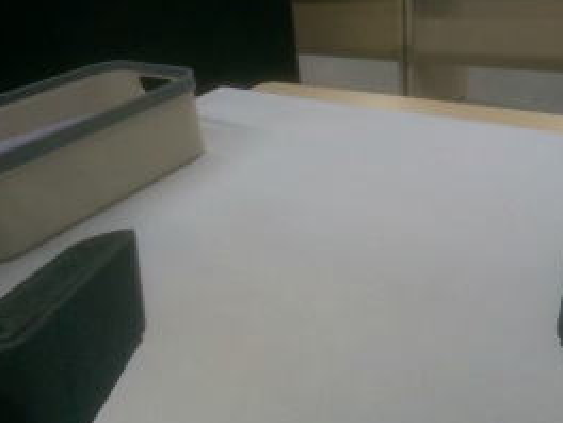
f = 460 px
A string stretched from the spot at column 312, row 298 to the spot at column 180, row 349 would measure 8.9 centimetres.
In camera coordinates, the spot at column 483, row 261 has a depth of 30.6 centimetres.
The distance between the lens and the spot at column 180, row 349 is 28.6 centimetres.
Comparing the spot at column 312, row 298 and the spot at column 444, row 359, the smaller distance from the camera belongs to the spot at column 444, row 359.
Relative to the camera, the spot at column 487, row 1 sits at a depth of 149.3 centimetres.
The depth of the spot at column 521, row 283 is 28.4 centimetres.
